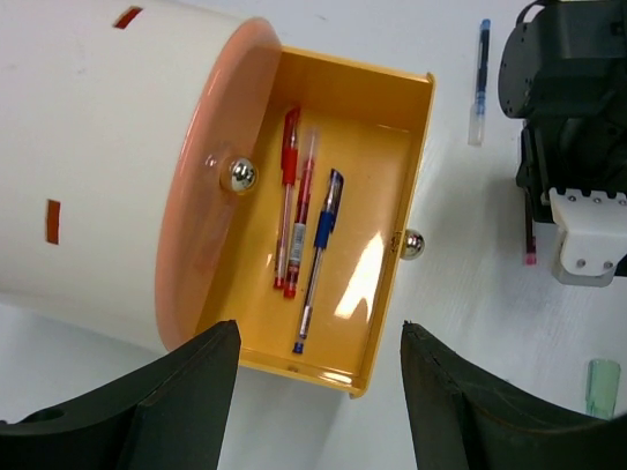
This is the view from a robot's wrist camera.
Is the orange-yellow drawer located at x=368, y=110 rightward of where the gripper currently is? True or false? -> true
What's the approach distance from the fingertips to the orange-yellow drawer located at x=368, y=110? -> 0.248 m
